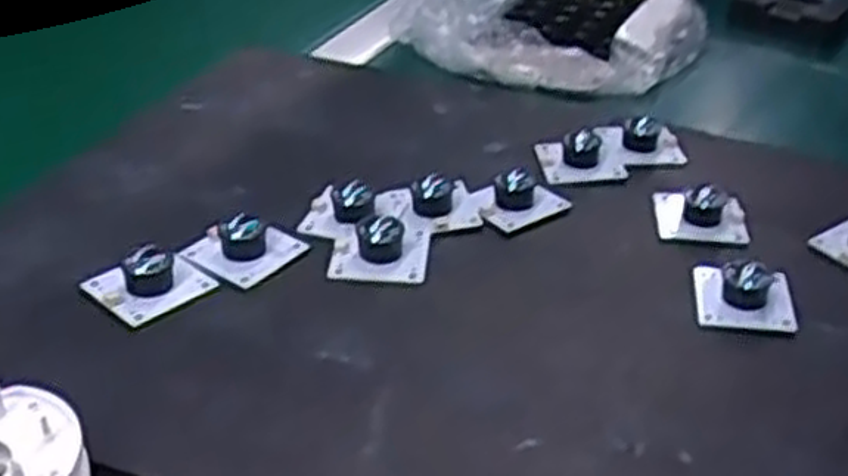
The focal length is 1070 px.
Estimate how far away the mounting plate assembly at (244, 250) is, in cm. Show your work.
Edges: (179, 254), (309, 245)
Real span: about 6.1 cm
Span in the image = sqrt((309 - 179)^2 + (254 - 245)^2) = 130 px
Distance from the camera = focal length * real span / span in the image = 1070 * 6.1 / 130 = 50.2 cm
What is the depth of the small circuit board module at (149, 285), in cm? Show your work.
Edges: (79, 287), (219, 283)
Real span: about 6.1 cm
Span in the image = sqrt((219 - 79)^2 + (287 - 283)^2) = 140 px
Distance from the camera = focal length * real span / span in the image = 1070 * 6.1 / 140 = 46.6 cm
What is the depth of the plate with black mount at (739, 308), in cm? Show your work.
Edges: (693, 292), (793, 300)
Real span: about 4.5 cm
Span in the image = sqrt((793 - 693)^2 + (300 - 292)^2) = 100 px
Distance from the camera = focal length * real span / span in the image = 1070 * 4.5 / 100 = 48.1 cm
